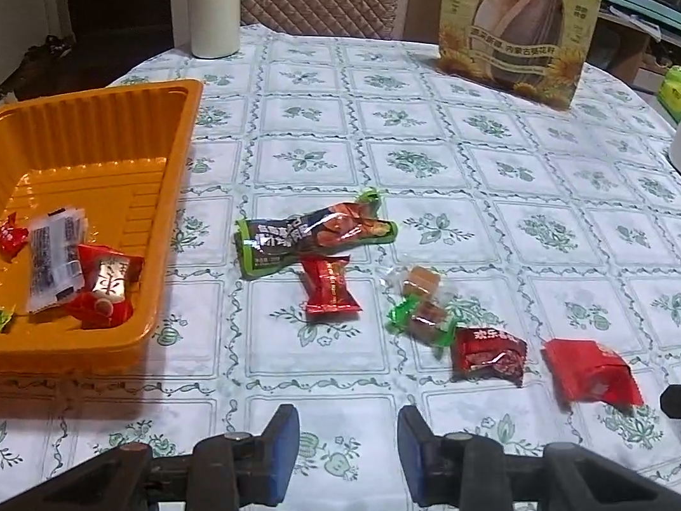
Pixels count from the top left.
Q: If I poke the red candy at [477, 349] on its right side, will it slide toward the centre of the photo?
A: yes
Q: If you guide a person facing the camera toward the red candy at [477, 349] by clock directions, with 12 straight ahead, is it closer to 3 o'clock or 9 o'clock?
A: 9 o'clock
